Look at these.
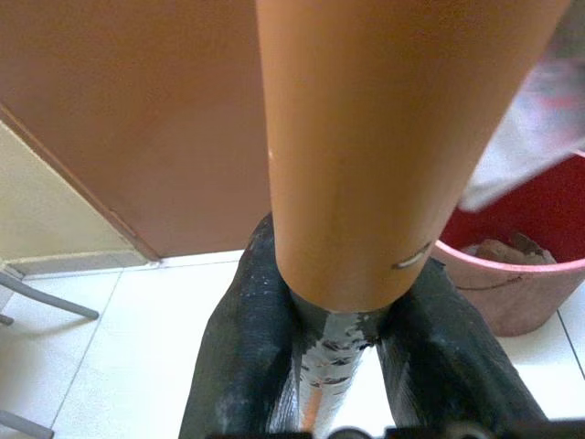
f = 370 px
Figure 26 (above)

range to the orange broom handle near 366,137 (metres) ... 0.052
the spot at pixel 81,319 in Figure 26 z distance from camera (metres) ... 1.011
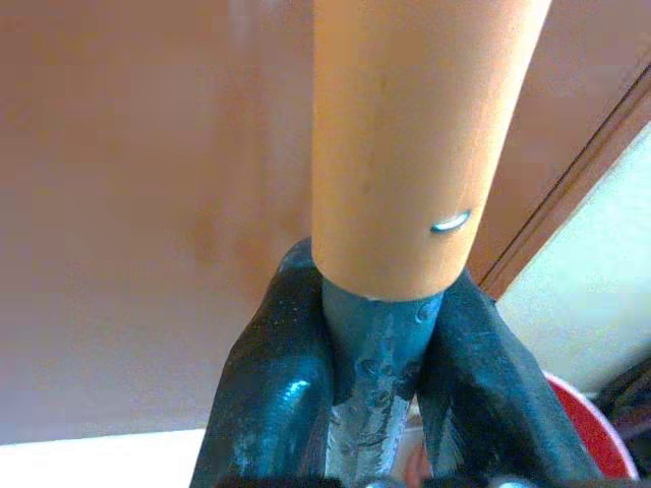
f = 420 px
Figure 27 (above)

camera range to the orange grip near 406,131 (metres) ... 0.057
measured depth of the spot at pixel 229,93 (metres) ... 0.312
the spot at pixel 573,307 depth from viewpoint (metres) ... 0.701
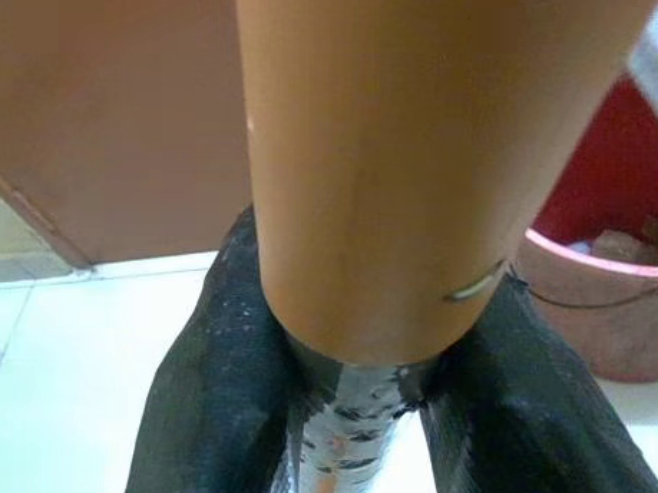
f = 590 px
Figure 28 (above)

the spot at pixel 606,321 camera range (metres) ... 0.606
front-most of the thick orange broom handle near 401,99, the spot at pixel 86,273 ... thick orange broom handle near 401,99
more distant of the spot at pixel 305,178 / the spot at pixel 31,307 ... spot at pixel 31,307
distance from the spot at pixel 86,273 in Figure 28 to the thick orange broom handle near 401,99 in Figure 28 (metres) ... 1.082
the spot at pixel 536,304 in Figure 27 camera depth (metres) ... 0.672
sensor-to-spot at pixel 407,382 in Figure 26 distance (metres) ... 0.064
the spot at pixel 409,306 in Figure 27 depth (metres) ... 0.062
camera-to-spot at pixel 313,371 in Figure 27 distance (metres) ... 0.062
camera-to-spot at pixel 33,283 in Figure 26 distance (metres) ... 1.159
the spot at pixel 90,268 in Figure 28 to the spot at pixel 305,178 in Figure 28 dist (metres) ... 1.082
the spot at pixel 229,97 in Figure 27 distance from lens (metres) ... 0.314
